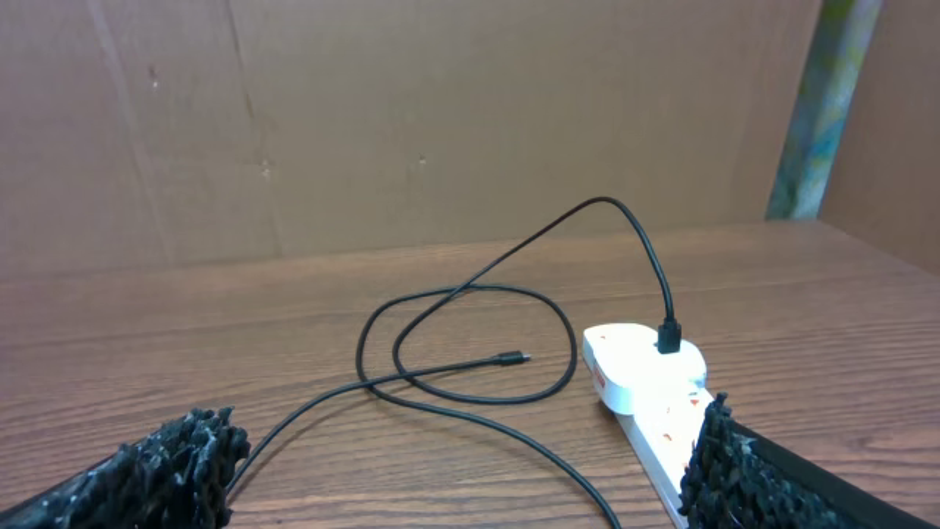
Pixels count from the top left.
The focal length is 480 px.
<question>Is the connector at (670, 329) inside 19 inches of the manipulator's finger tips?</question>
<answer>yes</answer>
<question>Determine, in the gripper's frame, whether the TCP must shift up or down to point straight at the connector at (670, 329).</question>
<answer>down</answer>
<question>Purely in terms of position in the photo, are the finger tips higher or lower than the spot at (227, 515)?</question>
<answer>higher</answer>
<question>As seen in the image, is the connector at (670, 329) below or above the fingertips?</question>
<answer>above</answer>
